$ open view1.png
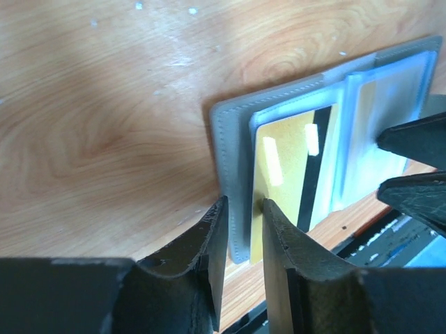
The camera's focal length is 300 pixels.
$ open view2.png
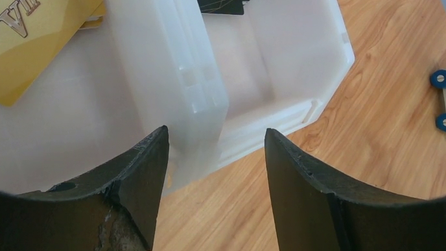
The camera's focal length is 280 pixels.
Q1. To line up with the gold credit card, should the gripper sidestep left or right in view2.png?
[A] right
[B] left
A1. B

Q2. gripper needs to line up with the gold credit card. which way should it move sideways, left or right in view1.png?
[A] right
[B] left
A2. A

